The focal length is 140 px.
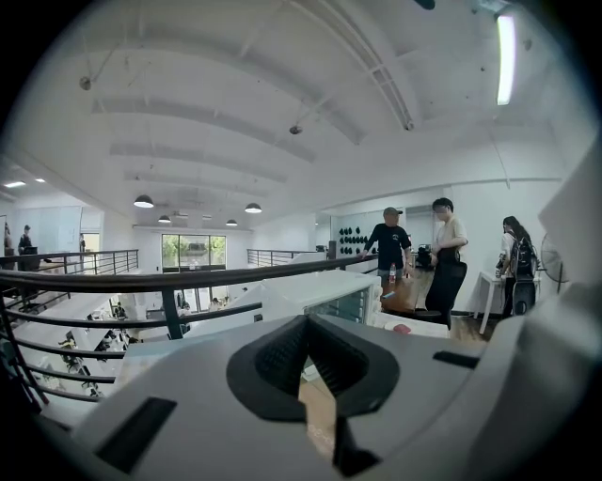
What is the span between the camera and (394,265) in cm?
140.8

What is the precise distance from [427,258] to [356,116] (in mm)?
5113

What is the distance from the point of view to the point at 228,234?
589.0cm

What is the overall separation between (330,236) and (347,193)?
8.178 ft

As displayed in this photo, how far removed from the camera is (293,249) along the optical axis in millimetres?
4792

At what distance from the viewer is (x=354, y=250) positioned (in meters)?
4.977

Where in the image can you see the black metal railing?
(169, 280)

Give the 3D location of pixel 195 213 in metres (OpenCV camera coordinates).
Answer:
(-4.507, -1.191, 5.046)

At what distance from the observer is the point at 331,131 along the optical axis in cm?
259.5

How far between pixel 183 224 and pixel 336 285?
6.871 m

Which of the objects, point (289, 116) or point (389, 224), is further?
point (289, 116)

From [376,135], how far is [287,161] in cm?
245.9

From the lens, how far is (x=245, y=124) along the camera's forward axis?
2368 mm

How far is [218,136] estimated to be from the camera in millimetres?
2561

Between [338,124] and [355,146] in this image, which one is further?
[355,146]

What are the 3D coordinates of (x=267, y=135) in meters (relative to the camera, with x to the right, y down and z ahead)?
(-0.811, -2.452, 2.760)

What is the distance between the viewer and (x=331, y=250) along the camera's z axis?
3.575 m

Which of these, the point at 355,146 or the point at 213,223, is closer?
the point at 355,146
